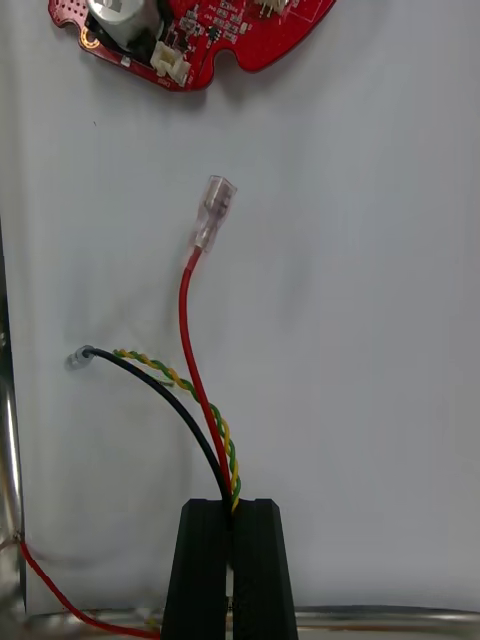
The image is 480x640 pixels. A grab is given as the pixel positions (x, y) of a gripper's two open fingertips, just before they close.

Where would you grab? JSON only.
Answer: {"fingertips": [[153, 446], [254, 385]]}

